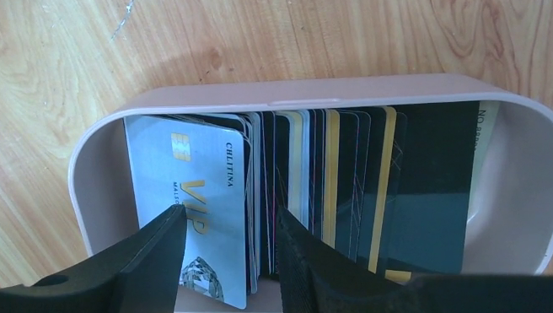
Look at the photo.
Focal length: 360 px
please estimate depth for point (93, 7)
Depth: 0.151 m.
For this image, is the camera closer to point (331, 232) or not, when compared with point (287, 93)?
no
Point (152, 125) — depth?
Approximately 0.139 m.
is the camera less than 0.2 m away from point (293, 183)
yes
